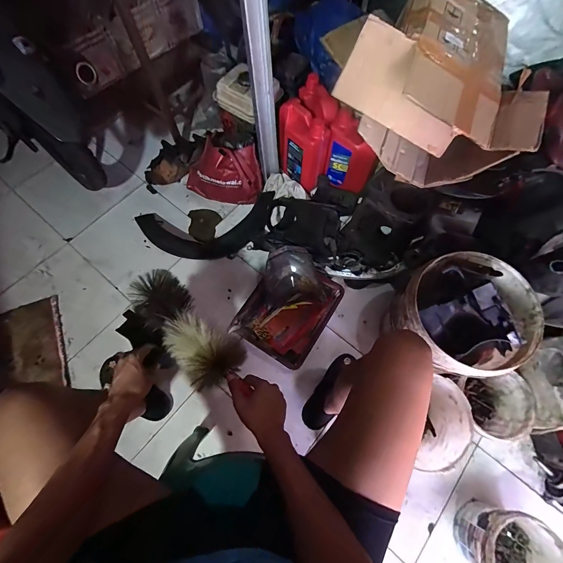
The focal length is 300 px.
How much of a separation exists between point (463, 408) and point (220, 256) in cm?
93.9

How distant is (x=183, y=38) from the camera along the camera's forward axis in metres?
1.405

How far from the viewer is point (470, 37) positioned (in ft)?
2.401

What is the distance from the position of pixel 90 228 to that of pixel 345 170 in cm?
110.4

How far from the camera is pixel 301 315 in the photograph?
1045 millimetres

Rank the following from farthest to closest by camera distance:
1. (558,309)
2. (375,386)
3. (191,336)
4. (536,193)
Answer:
(536,193) > (558,309) > (191,336) > (375,386)

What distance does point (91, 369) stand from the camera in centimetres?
102.0

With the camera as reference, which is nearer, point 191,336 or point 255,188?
point 191,336

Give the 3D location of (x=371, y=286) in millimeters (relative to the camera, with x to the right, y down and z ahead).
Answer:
(357, 18, 1178)

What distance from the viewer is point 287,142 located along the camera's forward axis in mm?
1178

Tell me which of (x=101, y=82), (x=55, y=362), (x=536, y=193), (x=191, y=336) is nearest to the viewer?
(x=191, y=336)

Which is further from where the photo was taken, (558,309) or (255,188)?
(255,188)

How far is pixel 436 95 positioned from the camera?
2.135 ft

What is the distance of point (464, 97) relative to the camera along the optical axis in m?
0.672

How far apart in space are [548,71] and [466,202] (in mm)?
390

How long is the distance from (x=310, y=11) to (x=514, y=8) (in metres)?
0.692

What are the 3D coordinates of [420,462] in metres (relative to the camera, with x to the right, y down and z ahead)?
(0.358, 0.467, 0.768)

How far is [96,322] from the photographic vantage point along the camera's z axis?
3.693 ft

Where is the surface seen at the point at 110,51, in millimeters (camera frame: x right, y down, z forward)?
(-697, -938, 1214)

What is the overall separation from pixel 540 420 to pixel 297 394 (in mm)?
698

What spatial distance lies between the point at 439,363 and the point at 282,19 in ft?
5.080

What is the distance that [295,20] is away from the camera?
119.2 centimetres

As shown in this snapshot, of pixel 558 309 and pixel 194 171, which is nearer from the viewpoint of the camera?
pixel 558 309
